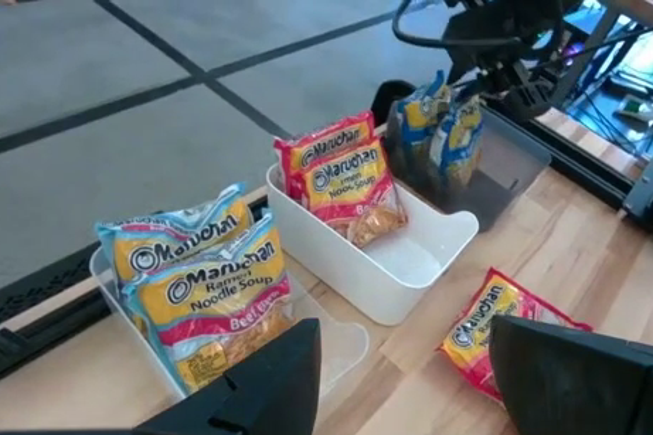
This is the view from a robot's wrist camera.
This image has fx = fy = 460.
**Question:** To get the red-edged packet located at (502, 298) more centred, should the arm rotate the camera a bit right?
**Answer:** yes

**Question:** Would the red-edged packet located at (502, 298) be cut away before the middle if you cropped the photo bit by bit from its right side?
**Answer:** yes

